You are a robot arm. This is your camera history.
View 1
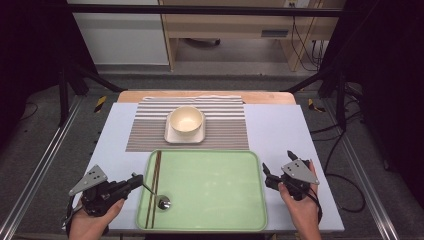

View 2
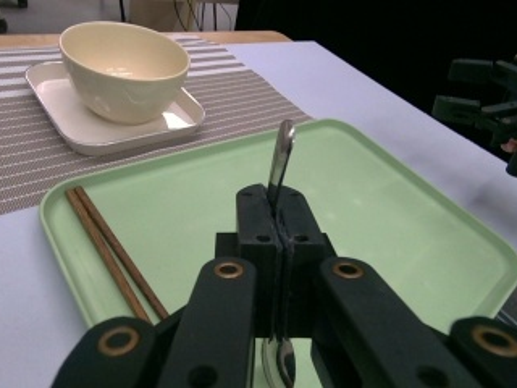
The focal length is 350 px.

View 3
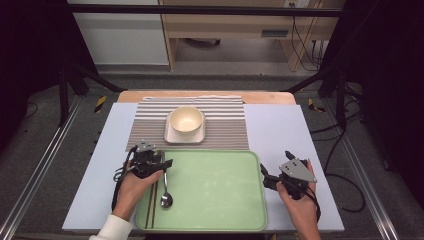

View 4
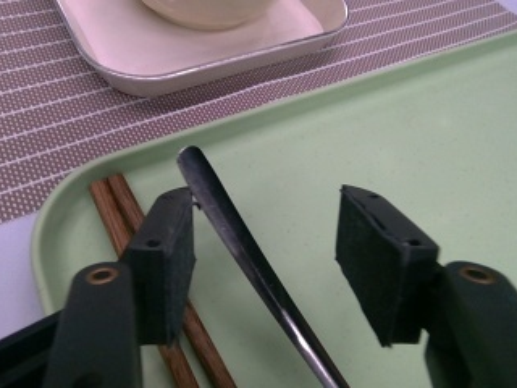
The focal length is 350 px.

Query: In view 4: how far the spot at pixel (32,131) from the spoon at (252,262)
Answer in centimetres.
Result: 11.5 centimeters
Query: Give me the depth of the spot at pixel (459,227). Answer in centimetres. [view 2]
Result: 39.0 centimeters
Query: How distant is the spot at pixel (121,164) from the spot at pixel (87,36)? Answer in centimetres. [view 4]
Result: 8.5 centimeters
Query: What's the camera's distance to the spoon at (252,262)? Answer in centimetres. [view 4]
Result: 8.6 centimeters
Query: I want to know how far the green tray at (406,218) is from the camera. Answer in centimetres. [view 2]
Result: 37.2 centimeters
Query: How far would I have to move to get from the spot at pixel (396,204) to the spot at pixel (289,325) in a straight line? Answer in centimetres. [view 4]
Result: 9.4 centimeters
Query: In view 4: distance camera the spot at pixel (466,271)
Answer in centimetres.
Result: 7.0 centimeters
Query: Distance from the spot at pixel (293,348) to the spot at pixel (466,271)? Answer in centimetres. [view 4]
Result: 6.8 centimeters
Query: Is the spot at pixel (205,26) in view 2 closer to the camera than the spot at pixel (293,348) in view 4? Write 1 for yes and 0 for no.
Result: 0
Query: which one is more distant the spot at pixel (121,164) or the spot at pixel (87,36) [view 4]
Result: the spot at pixel (87,36)
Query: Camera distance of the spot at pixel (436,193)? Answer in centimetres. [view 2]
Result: 40.9 centimeters
